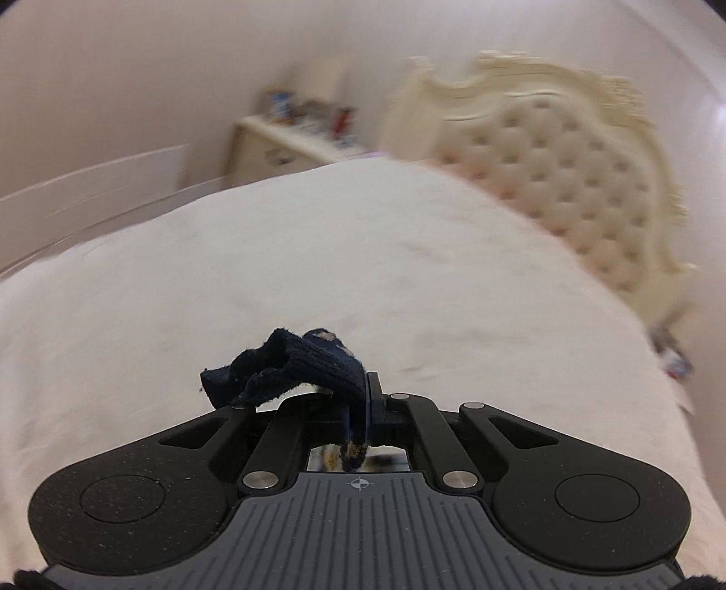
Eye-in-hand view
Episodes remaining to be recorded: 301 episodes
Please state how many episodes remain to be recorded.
There are 301 episodes remaining to be recorded.
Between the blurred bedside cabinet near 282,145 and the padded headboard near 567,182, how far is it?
119.4 cm.
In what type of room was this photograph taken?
A bedroom
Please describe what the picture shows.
A black gripper holds a piece of dark, patterned fabric above a large pale surface, with ornate cream furniture blurred in the background.
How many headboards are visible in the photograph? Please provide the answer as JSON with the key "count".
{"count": 1}
